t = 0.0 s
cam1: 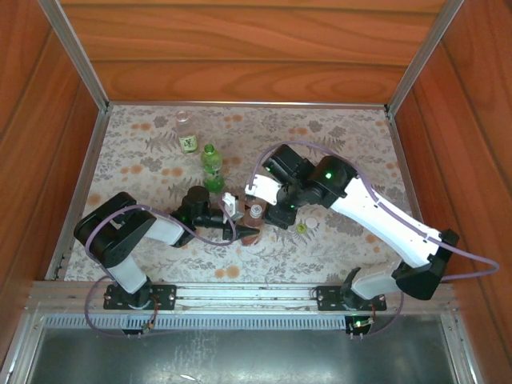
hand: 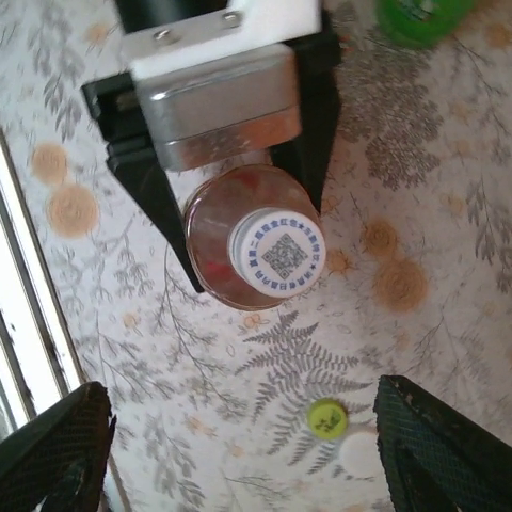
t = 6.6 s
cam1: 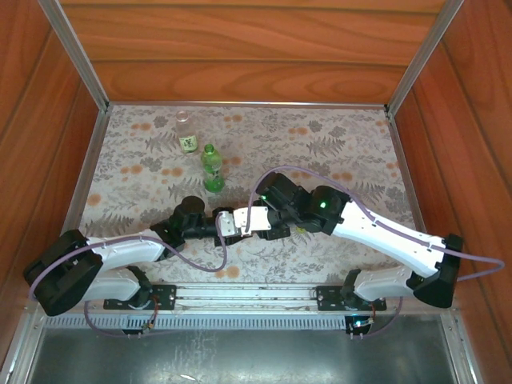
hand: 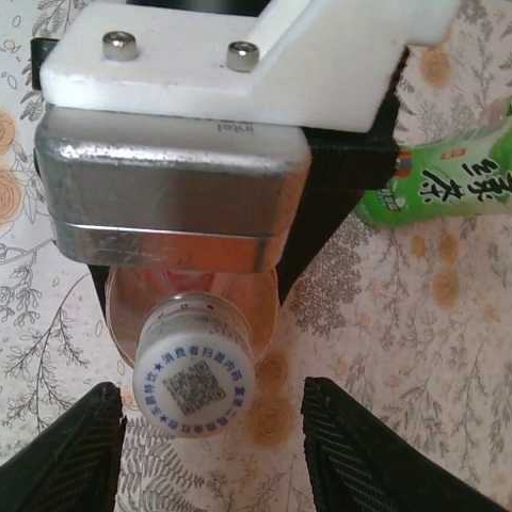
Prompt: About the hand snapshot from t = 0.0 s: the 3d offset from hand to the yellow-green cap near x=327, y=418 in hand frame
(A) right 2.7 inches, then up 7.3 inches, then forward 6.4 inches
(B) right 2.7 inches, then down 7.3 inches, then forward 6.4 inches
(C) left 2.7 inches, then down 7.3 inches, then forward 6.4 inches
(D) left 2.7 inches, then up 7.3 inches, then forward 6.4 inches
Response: (B)

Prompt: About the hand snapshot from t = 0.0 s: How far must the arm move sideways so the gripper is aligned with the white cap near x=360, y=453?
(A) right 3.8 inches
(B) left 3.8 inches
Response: (A)

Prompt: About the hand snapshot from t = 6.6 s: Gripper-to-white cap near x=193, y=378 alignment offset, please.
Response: left 0.2 inches, then up 0.2 inches

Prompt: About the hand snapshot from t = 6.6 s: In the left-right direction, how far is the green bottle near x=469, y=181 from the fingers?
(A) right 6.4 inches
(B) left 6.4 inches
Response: (A)

